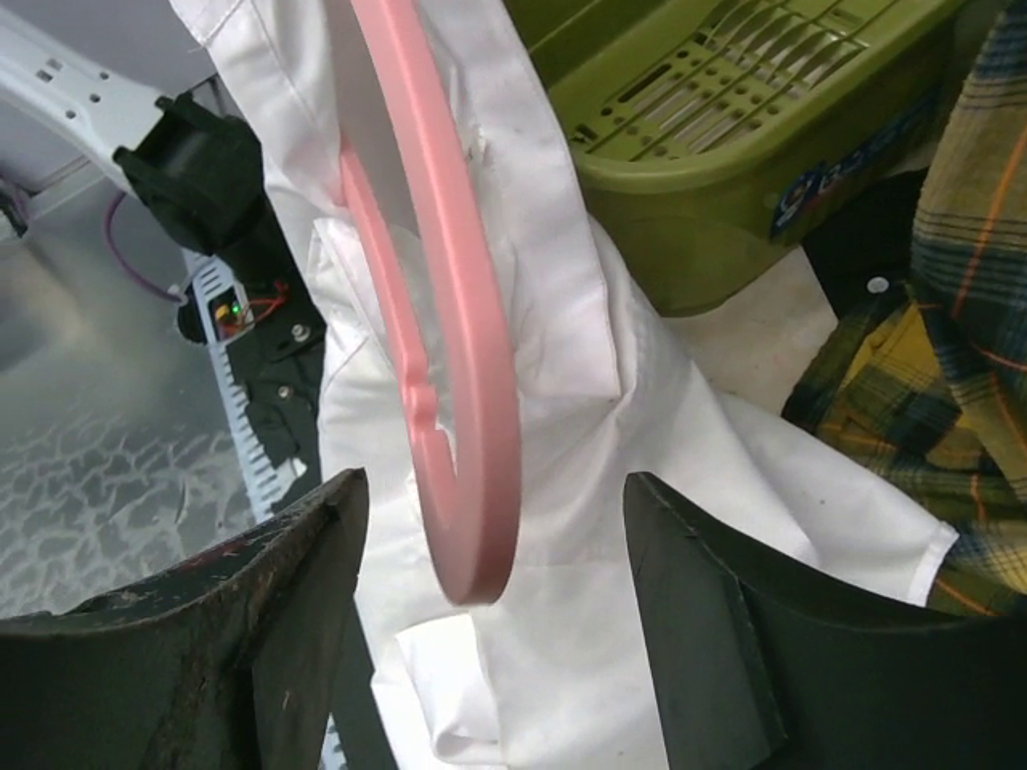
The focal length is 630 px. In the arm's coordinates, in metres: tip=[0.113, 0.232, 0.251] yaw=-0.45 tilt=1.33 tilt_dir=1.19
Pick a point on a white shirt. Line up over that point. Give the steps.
White shirt: at (581, 522)
Going straight down, the gripper lands at: (593, 579)
Offset right in the picture ≈ -0.003 m
Offset up in the picture ≈ 0.024 m
Picture right, in the arm's axes = (cos(yaw), sin(yaw)) = (cos(-0.45), sin(-0.45)) = (0.900, -0.435)
Picture up, in the arm's axes = (-sin(yaw), cos(yaw)) = (0.435, 0.900)
Move = offset right * picture right + offset up * picture up = -0.003 * (0.900, -0.435) + 0.024 * (0.435, 0.900) = (0.008, 0.023) m
Goal = tip + move = (0.113, 0.232) + (0.008, 0.023) = (0.121, 0.255) m
Distance to move = sqrt(0.008^2 + 0.023^2) = 0.024 m
Lined up already (within 0.02 m)? 0.024 >= 0.02, so no
